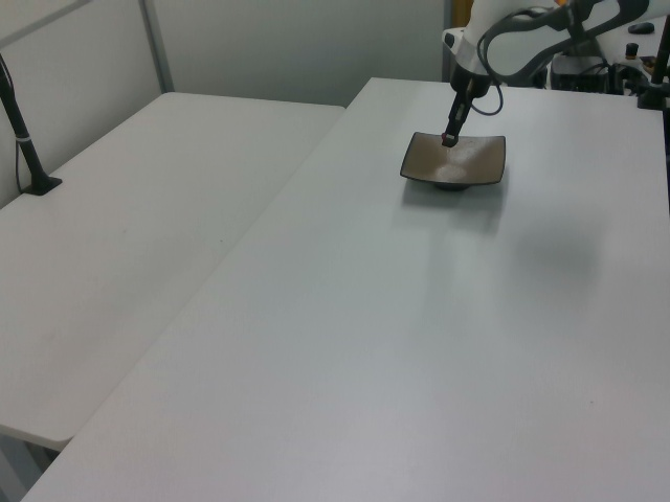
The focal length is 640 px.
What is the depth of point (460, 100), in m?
1.222
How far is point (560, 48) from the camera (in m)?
0.973
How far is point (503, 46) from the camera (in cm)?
101.0
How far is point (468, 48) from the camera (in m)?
1.148
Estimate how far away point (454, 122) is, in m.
1.231
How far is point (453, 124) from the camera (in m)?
1.239
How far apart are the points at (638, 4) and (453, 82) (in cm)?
38.0
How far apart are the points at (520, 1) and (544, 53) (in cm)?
13.7
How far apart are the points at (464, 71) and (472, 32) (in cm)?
7.8
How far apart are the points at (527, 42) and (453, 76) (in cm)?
23.8
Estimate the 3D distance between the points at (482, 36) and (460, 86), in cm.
11.0
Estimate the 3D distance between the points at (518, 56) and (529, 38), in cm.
3.2
